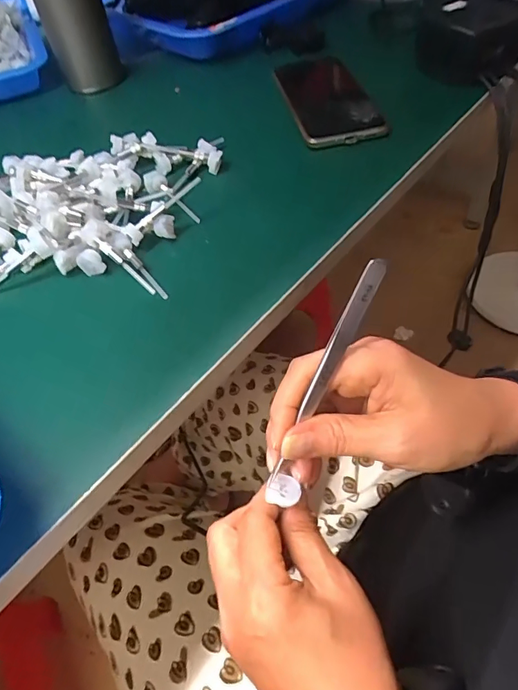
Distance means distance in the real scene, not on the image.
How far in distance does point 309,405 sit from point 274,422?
0.020 metres

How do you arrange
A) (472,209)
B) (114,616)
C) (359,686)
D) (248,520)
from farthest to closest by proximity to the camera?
(472,209)
(114,616)
(248,520)
(359,686)

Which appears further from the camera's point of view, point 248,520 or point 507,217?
point 507,217

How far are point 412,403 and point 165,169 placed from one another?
0.960 ft

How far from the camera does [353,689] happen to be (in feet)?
0.635

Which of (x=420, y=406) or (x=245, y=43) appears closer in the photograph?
(x=420, y=406)

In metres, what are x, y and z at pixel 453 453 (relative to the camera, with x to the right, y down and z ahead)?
(0.098, 0.055, 0.228)

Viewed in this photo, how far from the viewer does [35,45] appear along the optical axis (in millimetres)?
541

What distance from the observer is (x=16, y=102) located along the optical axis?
52.8cm

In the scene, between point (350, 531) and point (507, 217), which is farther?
point (507, 217)

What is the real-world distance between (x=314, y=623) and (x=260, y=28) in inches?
21.85

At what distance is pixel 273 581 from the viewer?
20.8cm

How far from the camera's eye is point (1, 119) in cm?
54.0

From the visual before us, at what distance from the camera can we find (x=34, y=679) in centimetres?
71.1

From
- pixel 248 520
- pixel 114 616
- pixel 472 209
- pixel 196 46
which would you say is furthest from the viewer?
pixel 472 209

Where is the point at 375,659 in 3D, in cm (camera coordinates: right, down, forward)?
(5.2, 13.9, 20.3)

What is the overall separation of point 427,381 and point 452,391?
17mm

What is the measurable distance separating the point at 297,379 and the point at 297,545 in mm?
89

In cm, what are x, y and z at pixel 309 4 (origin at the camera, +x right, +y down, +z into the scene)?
(5.7, -38.1, 50.3)

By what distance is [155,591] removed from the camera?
40.4cm

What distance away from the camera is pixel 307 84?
64.5 centimetres

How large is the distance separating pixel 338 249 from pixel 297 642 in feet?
0.797

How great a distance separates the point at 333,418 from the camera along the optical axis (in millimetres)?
235
